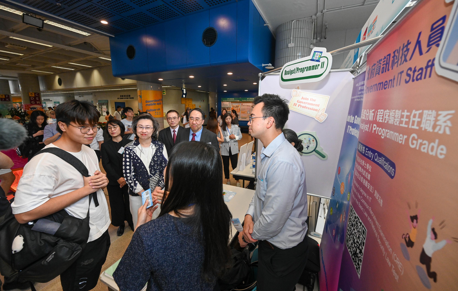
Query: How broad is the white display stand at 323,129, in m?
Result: 0.95 m
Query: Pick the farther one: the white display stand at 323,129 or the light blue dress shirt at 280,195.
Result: the white display stand
